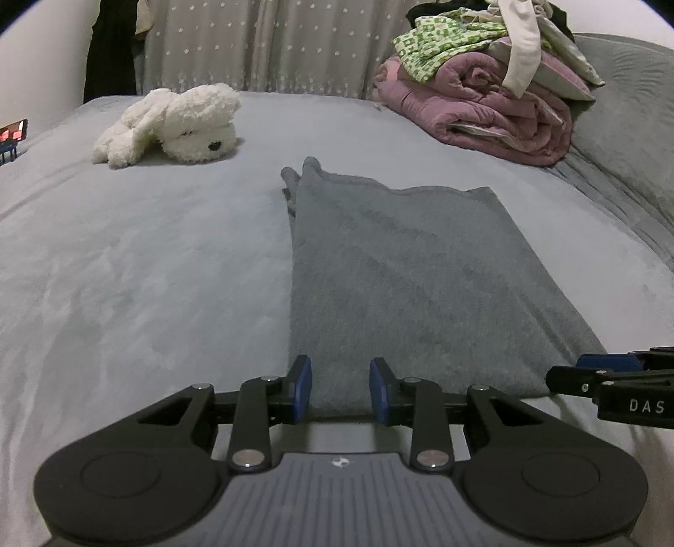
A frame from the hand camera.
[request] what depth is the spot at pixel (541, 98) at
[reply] 68.3 cm
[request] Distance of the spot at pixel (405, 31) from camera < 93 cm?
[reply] no
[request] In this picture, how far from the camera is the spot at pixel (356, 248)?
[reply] 23.7 cm
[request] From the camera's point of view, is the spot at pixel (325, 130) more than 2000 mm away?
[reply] no
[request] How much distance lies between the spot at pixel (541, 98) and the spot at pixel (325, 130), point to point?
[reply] 70.0 cm
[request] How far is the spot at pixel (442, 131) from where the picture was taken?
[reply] 74.7 cm
